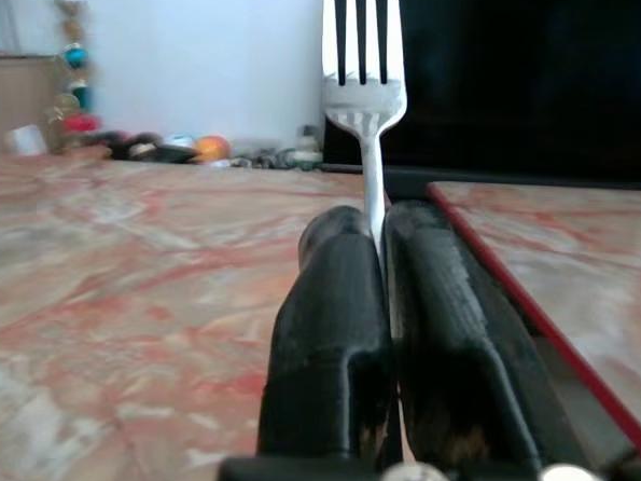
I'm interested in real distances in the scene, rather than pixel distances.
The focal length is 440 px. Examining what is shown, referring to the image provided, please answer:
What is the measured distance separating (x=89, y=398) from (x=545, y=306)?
41.8cm

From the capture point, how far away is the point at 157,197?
684 mm

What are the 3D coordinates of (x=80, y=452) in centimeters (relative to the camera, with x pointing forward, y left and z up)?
(25.5, 14.2, -12.5)

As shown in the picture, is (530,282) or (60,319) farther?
(530,282)

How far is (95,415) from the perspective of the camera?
28.0 centimetres

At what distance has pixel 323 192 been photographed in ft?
2.59

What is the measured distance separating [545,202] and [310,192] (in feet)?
1.45

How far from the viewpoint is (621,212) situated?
0.80 m

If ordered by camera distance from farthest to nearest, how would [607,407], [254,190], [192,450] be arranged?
[254,190] → [607,407] → [192,450]

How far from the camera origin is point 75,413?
28.0 cm

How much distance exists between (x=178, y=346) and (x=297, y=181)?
542 mm

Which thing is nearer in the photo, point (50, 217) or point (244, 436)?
point (244, 436)

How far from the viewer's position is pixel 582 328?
1.360 feet

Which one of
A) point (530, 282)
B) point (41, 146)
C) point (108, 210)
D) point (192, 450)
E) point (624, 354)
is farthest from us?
point (41, 146)

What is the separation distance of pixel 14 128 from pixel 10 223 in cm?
73.7

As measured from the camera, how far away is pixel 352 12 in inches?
4.71

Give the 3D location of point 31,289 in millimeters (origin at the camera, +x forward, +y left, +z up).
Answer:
(411, 278, -47)

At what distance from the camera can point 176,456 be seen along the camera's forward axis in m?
0.26

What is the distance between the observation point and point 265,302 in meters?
0.42

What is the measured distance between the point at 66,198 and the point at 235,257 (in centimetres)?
33.4

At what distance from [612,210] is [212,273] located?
0.74 meters

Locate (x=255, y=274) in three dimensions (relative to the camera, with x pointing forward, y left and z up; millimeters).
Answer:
(466, 70, -37)

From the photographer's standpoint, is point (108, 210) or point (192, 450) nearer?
point (192, 450)
